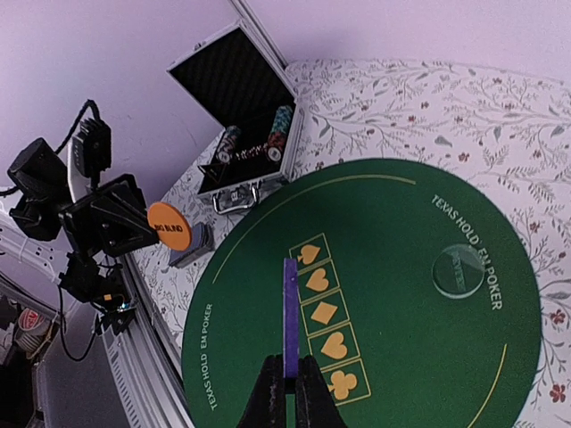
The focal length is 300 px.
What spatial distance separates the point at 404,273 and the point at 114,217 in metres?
0.310

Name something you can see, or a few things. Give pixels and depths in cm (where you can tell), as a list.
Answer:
- clear dealer disc [459,270]
- open metal case [241,88]: 60.1 cm
- purple SMALL BLIND disc [291,302]

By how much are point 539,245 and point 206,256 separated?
1.630 ft

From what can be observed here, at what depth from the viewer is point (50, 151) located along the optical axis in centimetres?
27.2

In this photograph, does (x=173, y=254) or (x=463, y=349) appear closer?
(x=463, y=349)

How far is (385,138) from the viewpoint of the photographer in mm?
462

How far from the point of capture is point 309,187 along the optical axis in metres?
0.483

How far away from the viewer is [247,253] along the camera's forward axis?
469mm

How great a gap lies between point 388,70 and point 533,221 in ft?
1.431

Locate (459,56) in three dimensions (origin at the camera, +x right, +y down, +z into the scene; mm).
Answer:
(327, -294, 459)

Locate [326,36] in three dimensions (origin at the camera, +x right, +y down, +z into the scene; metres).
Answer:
(0.099, -0.434, 0.661)

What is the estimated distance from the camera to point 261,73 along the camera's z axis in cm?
56.2

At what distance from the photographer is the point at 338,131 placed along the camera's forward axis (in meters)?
0.533

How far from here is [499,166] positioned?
0.327 metres

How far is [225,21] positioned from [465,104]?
2.209 ft

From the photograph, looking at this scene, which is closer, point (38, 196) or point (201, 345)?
point (38, 196)

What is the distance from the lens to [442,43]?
18.19 inches
